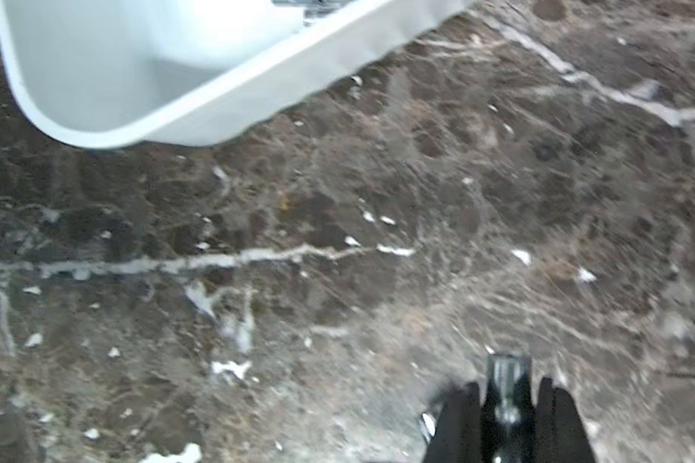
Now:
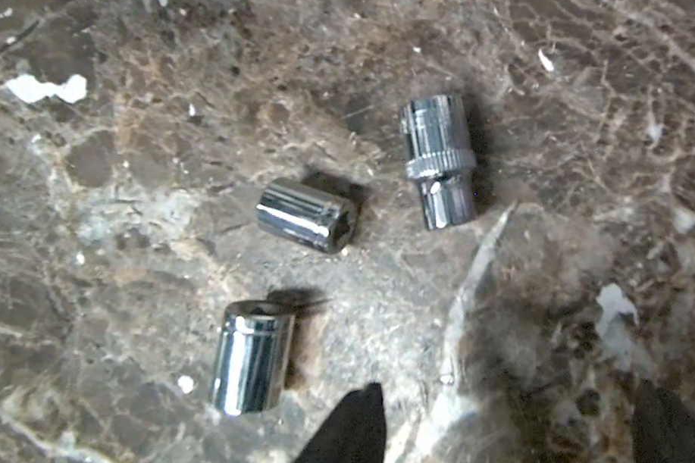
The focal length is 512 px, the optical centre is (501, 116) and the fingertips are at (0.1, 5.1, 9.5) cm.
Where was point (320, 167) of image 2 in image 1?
[373, 460]
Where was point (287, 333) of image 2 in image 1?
out of view
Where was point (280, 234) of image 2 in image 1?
out of view
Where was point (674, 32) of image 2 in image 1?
[558, 315]
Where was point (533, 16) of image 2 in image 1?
[478, 325]
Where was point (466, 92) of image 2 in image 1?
[451, 385]
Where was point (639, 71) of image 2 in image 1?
[545, 344]
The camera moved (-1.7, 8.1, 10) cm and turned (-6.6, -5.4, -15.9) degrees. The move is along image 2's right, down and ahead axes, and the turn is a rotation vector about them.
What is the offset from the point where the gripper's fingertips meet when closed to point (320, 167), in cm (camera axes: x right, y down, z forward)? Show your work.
Same point in image 1: (373, 460)
Lens distortion: small, but non-square pixels can throw off triangulation
Depth by eye ~ 13.8 cm
Right of the camera = (x - centre x) * depth / focal length = (320 - 501) * 13.8 / 512 = -4.9 cm
Down from the camera = (y - centre y) * depth / focal length = (167 - 116) * 13.8 / 512 = 1.4 cm
Offset = (right, down, depth) - fingertips = (-4.9, 1.4, 13.8) - (0.1, 5.1, 9.5) = (-5.0, -3.7, 4.3) cm
Between the fingers? no
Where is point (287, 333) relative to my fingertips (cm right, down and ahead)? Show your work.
Same point in image 1: out of view, so can't triangulate
Depth by eye ~ 12.5 cm
Right of the camera ~ -5.2 cm
Down from the camera ~ 4.9 cm
Offset = (right, down, depth) - fingertips = (-5.2, 4.9, 12.5) - (0.1, 5.1, 9.5) = (-5.3, -0.2, 3.0) cm
Between the fingers? no
